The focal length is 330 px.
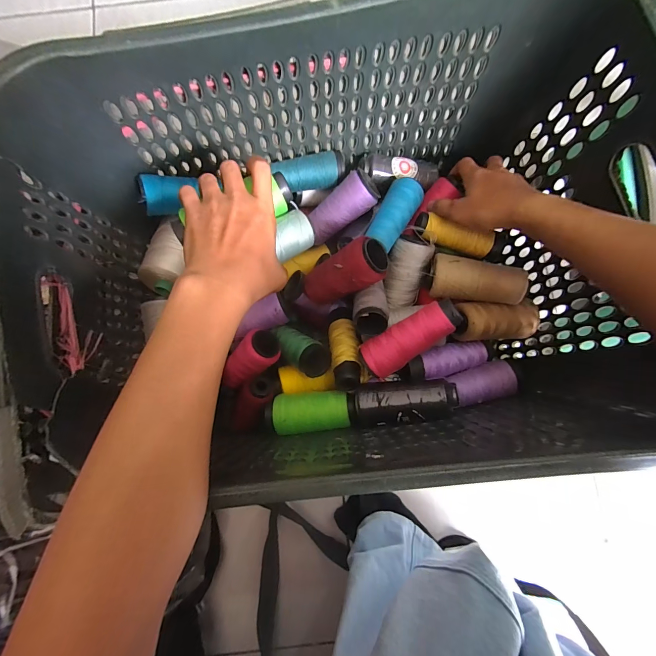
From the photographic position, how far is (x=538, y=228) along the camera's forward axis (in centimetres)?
31.1

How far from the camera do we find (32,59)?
10.44 inches

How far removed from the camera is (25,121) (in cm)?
27.9

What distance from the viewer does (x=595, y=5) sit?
0.281m

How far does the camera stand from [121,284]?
38.9 centimetres

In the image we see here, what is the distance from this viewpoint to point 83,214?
0.342m

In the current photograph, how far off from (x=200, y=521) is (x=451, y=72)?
47.6cm

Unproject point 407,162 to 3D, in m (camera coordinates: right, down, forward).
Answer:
(0.107, -0.222, 0.448)

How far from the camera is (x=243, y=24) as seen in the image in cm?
28.2

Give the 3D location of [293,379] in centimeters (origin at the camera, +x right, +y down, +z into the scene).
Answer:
(-4.8, 7.1, 45.9)

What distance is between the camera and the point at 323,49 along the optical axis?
12.48 inches

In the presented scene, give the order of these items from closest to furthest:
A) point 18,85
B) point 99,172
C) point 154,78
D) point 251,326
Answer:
point 18,85
point 154,78
point 99,172
point 251,326

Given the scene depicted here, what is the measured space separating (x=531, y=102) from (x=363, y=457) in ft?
1.343

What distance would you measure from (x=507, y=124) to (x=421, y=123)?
9.9 cm

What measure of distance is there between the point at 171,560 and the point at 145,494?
4.2 cm

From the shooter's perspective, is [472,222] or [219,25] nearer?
[219,25]

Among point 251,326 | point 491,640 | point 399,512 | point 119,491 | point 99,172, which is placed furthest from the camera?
point 399,512

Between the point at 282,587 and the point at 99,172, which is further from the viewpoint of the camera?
the point at 282,587

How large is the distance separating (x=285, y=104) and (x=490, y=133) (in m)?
0.253

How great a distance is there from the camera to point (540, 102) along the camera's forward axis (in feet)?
1.171

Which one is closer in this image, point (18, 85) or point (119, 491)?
point (119, 491)

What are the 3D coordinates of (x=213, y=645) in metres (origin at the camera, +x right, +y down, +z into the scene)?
(-0.170, 0.472, 0.493)

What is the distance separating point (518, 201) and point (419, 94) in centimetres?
17.5
